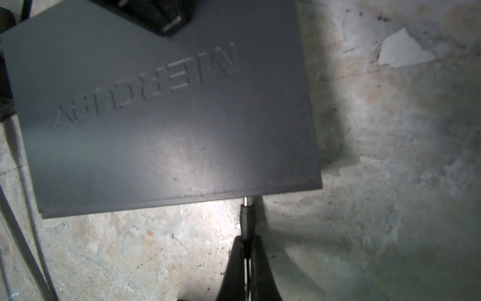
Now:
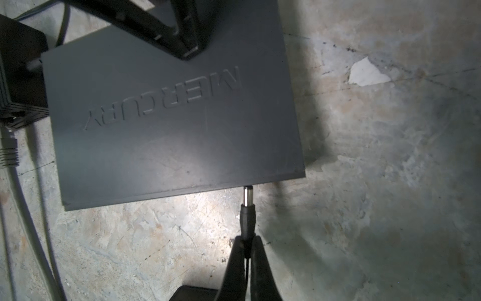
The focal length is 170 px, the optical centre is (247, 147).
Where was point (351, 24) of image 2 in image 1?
out of view
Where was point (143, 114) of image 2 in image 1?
[120, 106]
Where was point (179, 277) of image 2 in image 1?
[174, 288]
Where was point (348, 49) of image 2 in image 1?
[379, 18]
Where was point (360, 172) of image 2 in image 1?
[388, 177]
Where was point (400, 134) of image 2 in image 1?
[444, 130]
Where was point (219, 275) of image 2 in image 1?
[217, 288]
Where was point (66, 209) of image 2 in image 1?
[43, 217]
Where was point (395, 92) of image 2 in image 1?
[442, 75]
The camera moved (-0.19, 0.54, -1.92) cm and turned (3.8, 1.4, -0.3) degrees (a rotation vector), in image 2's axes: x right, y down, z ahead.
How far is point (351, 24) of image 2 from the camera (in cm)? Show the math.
Match in image 1: out of view, so can't triangulate
Estimated depth ≈ 9.9 cm
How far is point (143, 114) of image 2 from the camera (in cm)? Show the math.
Match in image 1: (120, 106)
Lens distortion: small
With the camera's turn undone = (120, 106) rotated by (-3.8, -1.4, 0.3) degrees = (115, 116)
Disparity in x = 115 − 143 = -28 px
Pixels from centre = 115 − 247 = -132 px
Depth = (focal length × move right − pixels from centre × move ahead) ÷ disparity = (170 × (-0.19) − (-132) × (-1.92)) ÷ (-28) = (-32.3 − 253.44) ÷ (-28) = -285.74 ÷ (-28) = 10.2 cm
